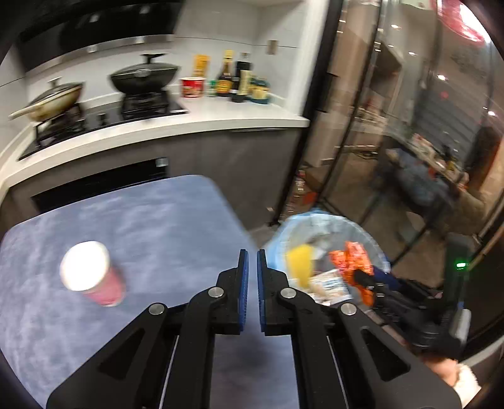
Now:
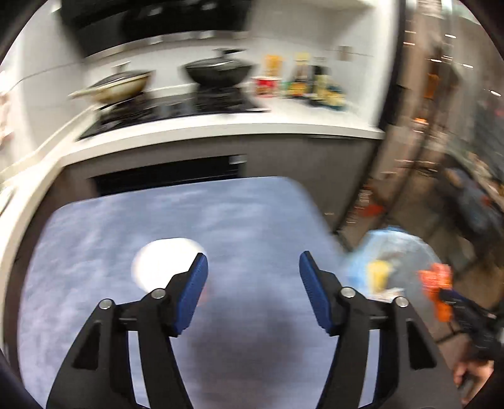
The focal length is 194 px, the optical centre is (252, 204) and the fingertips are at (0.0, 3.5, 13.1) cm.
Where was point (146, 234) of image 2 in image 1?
[74, 243]
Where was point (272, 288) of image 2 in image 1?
[182, 280]
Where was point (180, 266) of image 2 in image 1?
[99, 268]
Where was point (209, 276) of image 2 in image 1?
[127, 276]
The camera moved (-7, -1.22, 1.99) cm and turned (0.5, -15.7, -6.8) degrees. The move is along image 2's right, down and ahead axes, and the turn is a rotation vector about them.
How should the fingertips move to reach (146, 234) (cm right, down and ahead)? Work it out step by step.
In image 1: (74, 243)
Lens distortion: too large to triangulate
Depth ≈ 31.2 cm
Right of the camera ≈ -19.1 cm
Down from the camera ≈ 5.4 cm
Offset = (right, down, depth) − fingertips = (-19.1, 5.4, 31.2) − (0.0, 3.5, 13.1) = (-19.1, 1.9, 18.1) cm
Would the fingertips close on that exact spot? no
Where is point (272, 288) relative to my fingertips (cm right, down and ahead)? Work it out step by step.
In image 1: (182, 280)
Lens distortion: too large to triangulate
Depth ≈ 25.8 cm
Right of the camera ≈ 3.0 cm
Down from the camera ≈ 12.0 cm
Offset = (right, down, depth) − fingertips = (3.0, 12.0, 25.8) − (0.0, 3.5, 13.1) = (3.0, 8.5, 12.7) cm
Would the fingertips close on that exact spot? no
